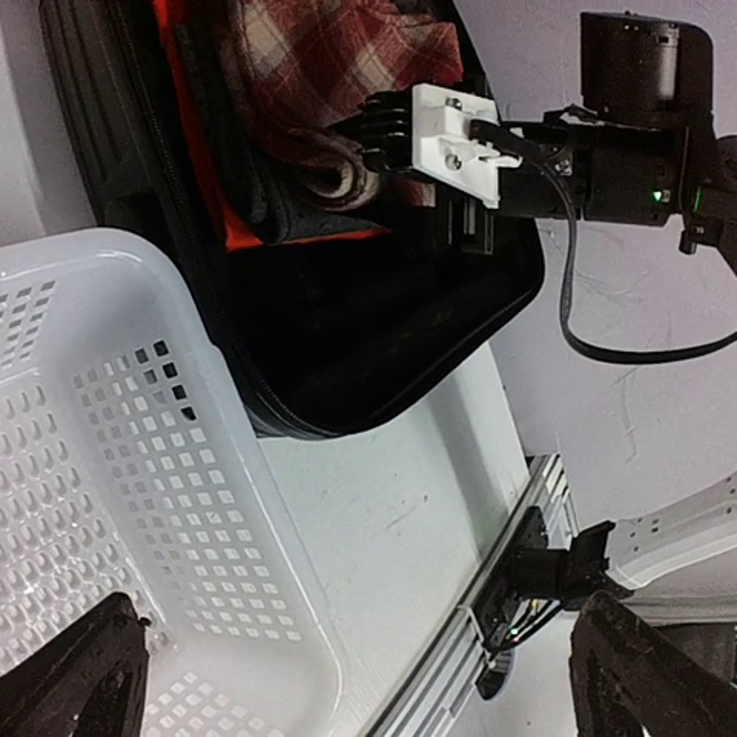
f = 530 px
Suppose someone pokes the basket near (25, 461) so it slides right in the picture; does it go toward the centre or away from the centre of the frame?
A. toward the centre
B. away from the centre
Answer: A. toward the centre
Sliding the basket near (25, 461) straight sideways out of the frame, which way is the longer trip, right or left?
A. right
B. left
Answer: A. right
